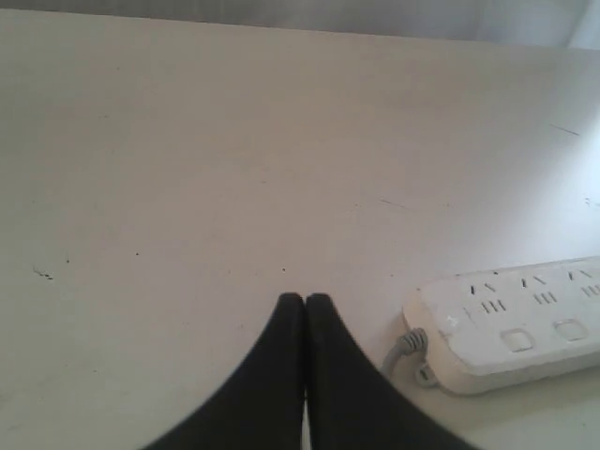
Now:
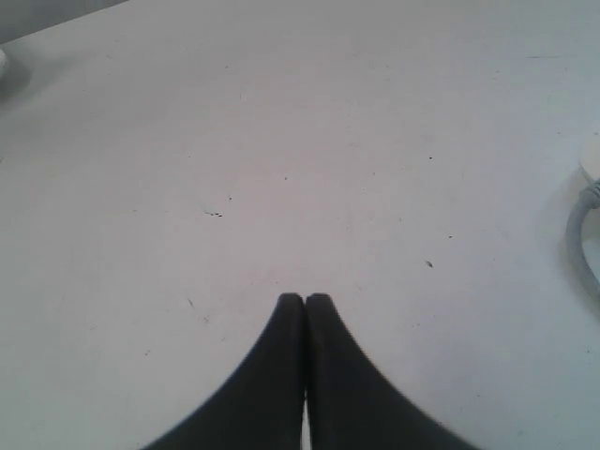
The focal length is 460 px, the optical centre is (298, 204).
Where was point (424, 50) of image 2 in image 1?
[302, 164]
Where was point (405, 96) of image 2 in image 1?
[276, 202]
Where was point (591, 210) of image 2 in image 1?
[402, 356]
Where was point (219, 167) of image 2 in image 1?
[68, 222]
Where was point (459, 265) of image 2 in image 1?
hidden
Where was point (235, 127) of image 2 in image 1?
[99, 183]
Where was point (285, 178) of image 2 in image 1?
[138, 254]
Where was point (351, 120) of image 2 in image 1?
[221, 210]
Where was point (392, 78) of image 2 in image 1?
[269, 181]
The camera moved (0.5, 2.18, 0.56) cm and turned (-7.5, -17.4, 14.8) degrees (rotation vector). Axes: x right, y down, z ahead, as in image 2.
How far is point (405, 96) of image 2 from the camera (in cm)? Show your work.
Match in image 1: (276, 202)
Lens distortion: small
Without the rotation = (276, 202) rotated by (7.5, 17.4, -14.8) degrees = (410, 128)
Shift in y = 128 - 96 = 32 px
Pixels from centre = 128 - 204 = -76 px
Depth = (focal length * move down - pixels from centre * move ahead) / shift = (460 * 2.18 - (-76) * 0.56) / 32 = (1002.8 - (-42.56)) / 32 = 1045.36 / 32 = 32.7 cm
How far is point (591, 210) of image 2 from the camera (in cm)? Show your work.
Match in image 1: (402, 356)
Lens distortion: small
Without the rotation = (402, 356) rotated by (7.5, 17.4, -14.8) degrees = (591, 254)
Shift in y = 254 - 210 = 44 px
Pixels from centre = 254 - 204 = 50 px
Depth = (focal length * move down - pixels from centre * move ahead) / shift = (460 * 2.18 - 50 * 0.56) / 44 = (1002.8 - 28) / 44 = 974.8 / 44 = 22.2 cm
